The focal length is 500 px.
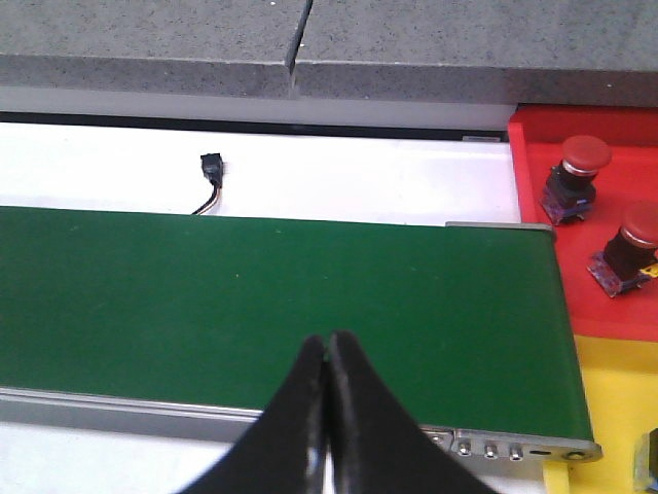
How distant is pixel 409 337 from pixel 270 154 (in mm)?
287

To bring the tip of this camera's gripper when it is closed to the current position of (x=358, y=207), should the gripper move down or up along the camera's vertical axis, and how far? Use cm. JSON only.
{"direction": "up", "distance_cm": 5.9}

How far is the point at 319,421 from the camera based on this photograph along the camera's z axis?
0.08 m

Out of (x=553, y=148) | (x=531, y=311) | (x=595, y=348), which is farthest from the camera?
(x=553, y=148)

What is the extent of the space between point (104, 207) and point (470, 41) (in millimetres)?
392

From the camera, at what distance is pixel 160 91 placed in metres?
0.53

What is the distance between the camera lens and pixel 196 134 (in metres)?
0.57

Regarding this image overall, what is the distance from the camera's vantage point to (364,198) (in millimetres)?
496

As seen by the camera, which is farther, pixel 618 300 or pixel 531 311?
pixel 618 300

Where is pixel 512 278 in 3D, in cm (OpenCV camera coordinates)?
(12.8, 3.0, 35.0)

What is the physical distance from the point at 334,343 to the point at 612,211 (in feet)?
1.46

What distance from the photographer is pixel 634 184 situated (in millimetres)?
484

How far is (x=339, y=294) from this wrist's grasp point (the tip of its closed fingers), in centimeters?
23.5

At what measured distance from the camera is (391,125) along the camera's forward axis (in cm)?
54.8

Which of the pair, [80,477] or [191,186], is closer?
[80,477]

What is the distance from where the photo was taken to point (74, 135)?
1.913ft

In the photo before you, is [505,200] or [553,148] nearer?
[505,200]

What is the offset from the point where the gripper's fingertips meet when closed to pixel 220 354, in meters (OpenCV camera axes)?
(-0.071, 0.046, 0.213)

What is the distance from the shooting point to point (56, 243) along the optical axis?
39.5 centimetres

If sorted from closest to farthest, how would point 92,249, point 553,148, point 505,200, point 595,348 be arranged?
point 595,348 < point 92,249 < point 505,200 < point 553,148

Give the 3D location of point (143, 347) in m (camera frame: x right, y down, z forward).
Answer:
(-0.120, 0.074, 0.336)

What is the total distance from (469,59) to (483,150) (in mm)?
101

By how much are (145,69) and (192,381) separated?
333 mm

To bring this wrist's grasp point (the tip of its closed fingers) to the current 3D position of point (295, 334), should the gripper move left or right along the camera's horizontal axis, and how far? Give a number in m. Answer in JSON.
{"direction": "left", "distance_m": 0.023}

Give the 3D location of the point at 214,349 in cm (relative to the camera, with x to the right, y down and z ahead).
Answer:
(-7.3, 7.5, 33.2)

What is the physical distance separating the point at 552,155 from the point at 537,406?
0.30 m

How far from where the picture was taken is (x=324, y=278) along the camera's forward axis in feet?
1.18
